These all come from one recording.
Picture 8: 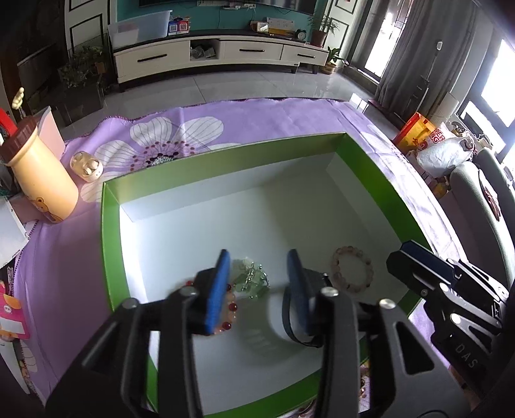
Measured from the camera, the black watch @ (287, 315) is fifteen centimetres away.
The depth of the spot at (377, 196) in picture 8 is twenty-one centimetres.
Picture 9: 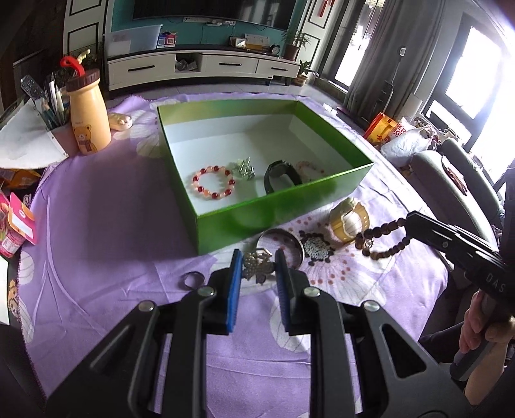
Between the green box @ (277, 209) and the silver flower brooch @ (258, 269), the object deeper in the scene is the green box.
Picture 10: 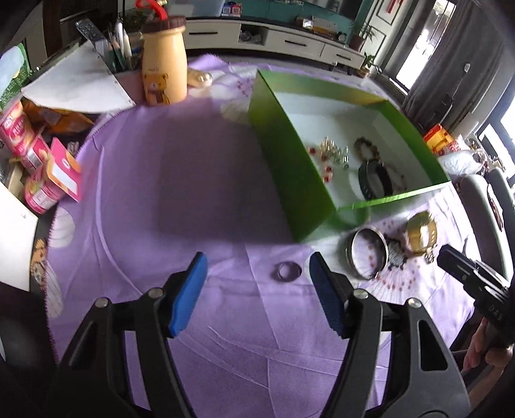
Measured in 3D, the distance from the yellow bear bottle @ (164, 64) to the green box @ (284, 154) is twenty-one centimetres.
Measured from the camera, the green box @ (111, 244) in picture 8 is twelve centimetres away.
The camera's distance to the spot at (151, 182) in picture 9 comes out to twenty-four centimetres.
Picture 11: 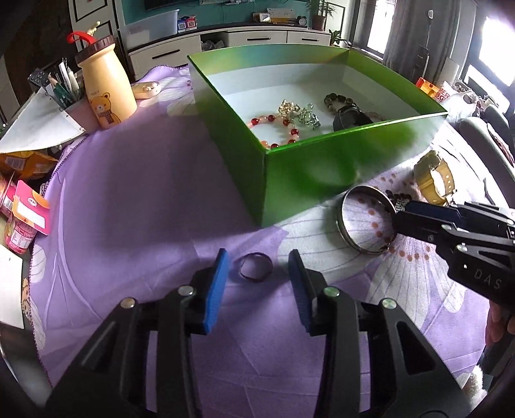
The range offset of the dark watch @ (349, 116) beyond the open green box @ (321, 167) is nine centimetres.
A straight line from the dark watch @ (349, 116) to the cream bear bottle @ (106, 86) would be thirty-two centimetres long.
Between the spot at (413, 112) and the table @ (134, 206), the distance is thirty-six centimetres.
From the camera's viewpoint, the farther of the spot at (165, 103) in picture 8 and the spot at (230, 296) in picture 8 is the spot at (165, 103) in picture 8.
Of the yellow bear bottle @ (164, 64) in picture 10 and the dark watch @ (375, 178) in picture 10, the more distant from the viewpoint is the dark watch.
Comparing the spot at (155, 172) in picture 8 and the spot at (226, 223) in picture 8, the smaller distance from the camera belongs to the spot at (155, 172) in picture 8.
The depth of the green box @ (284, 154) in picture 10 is eighteen centimetres.
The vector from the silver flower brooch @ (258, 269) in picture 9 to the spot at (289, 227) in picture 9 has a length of fourteen centimetres.
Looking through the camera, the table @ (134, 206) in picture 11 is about fifteen centimetres away.
